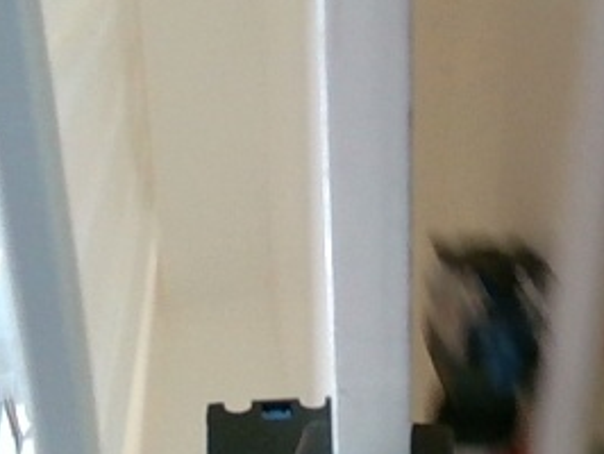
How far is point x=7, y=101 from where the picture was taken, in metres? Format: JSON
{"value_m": 0.185}

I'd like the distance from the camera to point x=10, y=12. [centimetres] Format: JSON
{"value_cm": 17.7}

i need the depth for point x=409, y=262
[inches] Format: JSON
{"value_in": 5.1}

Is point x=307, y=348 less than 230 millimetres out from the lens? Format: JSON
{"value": false}

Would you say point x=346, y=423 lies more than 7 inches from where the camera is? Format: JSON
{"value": false}

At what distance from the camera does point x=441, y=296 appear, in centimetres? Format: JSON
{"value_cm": 26.6}

